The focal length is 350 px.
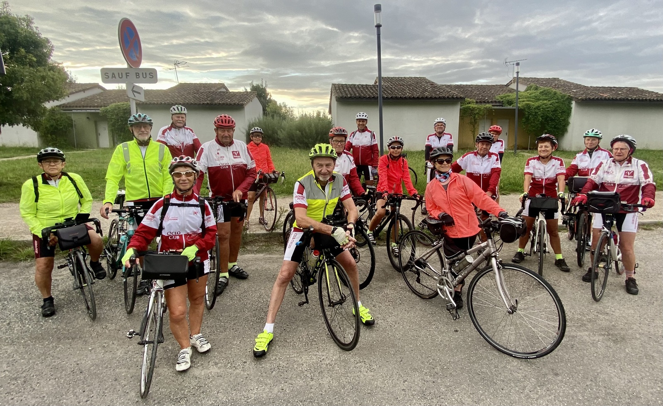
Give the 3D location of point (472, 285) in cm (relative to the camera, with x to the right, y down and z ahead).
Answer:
(137, 81, 341)

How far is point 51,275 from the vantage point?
4082 millimetres

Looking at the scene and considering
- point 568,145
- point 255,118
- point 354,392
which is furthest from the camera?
point 255,118

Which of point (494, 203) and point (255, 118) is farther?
point (255, 118)

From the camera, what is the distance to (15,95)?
10008 millimetres

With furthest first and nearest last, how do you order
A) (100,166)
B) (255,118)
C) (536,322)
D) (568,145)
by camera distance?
1. (255,118)
2. (568,145)
3. (100,166)
4. (536,322)

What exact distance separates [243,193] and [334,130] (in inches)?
81.4

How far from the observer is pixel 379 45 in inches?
321

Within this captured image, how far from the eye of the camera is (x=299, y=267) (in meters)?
3.86

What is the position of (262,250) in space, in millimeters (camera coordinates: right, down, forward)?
(-1217, 828, 6133)

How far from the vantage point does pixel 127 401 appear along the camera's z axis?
2607 millimetres

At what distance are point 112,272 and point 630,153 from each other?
6956 mm

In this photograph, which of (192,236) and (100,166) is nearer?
(192,236)

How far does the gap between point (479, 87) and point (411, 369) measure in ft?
116

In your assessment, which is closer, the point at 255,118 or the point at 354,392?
the point at 354,392

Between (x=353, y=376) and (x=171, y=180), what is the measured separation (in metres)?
3.18

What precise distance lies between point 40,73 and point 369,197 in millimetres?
11500

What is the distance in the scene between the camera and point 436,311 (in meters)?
3.97

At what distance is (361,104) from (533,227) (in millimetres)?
20713

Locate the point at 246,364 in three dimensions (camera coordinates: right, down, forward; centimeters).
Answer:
(-74, 141, 304)

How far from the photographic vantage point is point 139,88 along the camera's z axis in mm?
5188

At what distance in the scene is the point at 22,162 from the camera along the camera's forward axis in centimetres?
1686

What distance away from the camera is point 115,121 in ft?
99.9
